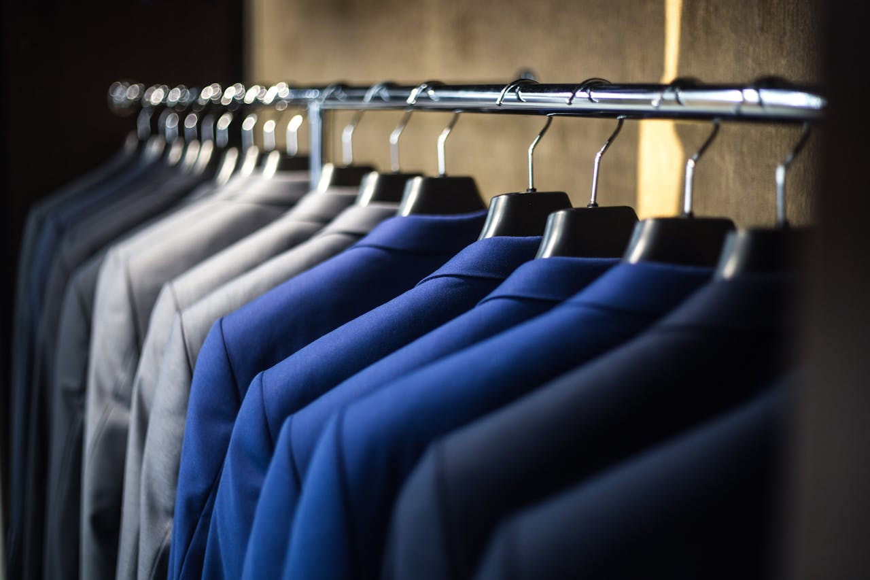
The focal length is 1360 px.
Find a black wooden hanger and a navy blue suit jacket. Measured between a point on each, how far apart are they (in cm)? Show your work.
Black wooden hanger: at (590, 217), depth ≈ 143.3 cm
Navy blue suit jacket: at (403, 362), depth ≈ 131.0 cm
Difference across the image ≈ 24.3 cm
Depth difference = 143.3 − 131.0 = 12.3 cm
Total distance = √(difference across the image² + depth difference²) = √(24.3² + 12.3²) = 27.2 cm
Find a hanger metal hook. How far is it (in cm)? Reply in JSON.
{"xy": [782, 176], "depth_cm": 119.1}
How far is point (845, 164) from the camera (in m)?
0.908
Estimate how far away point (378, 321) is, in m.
1.452
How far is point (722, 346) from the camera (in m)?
1.134
